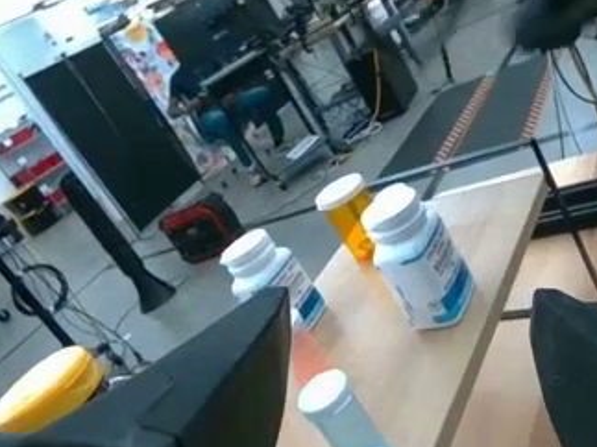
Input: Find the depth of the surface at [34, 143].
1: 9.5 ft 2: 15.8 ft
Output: 2
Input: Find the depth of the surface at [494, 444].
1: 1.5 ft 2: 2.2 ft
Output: 1
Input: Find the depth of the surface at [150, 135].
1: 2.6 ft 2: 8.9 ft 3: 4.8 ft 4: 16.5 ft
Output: 4
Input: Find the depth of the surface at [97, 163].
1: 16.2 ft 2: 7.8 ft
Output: 1
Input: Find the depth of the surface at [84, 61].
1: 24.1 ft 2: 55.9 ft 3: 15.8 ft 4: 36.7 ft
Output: 3
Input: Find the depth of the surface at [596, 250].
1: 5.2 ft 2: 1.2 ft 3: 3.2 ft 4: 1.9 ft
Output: 4
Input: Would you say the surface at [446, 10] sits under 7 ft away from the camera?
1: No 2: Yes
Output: 1
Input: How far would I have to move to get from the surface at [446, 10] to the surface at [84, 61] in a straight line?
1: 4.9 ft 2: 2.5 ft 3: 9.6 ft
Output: 3
